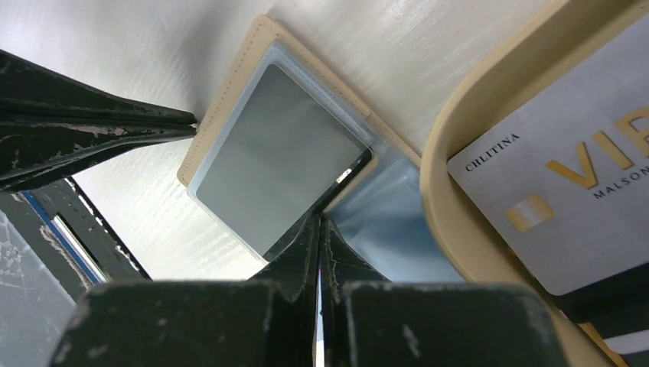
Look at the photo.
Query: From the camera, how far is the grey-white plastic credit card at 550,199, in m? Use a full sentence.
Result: The grey-white plastic credit card at 550,199 sits 0.098 m from the camera.
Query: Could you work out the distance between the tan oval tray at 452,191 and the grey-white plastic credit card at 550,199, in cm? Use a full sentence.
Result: From the tan oval tray at 452,191 to the grey-white plastic credit card at 550,199 it is 2.7 cm.
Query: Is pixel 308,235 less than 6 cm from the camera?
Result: No.
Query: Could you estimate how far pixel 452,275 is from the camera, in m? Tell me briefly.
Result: Pixel 452,275 has a depth from the camera of 0.133 m.
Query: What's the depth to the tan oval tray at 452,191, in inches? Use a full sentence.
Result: From where the picture was taken, the tan oval tray at 452,191 is about 4.3 in away.
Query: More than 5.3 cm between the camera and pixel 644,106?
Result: Yes.
